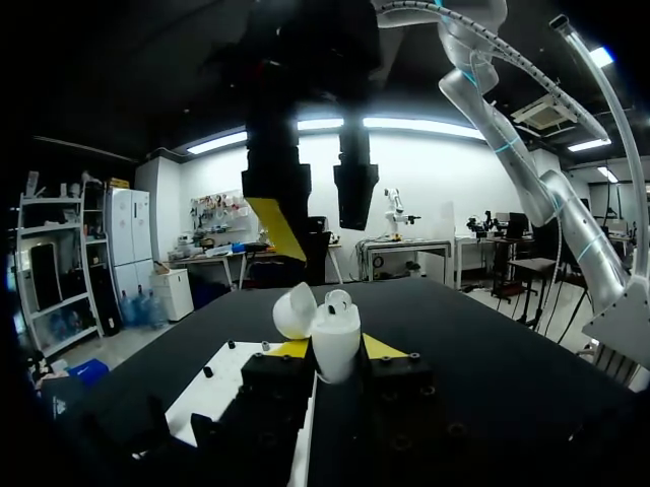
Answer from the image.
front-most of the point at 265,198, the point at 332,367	the point at 265,198
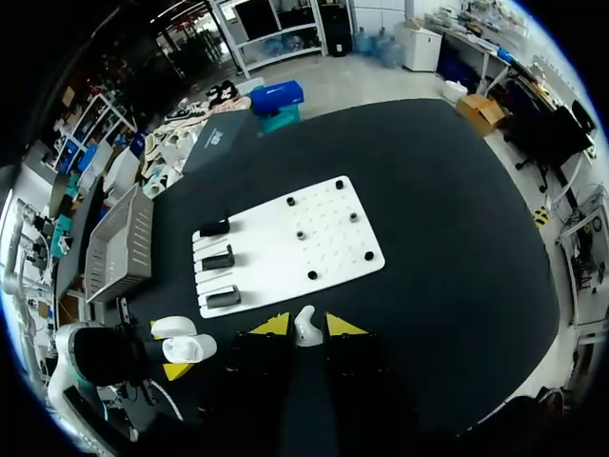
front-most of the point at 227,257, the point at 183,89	the point at 227,257
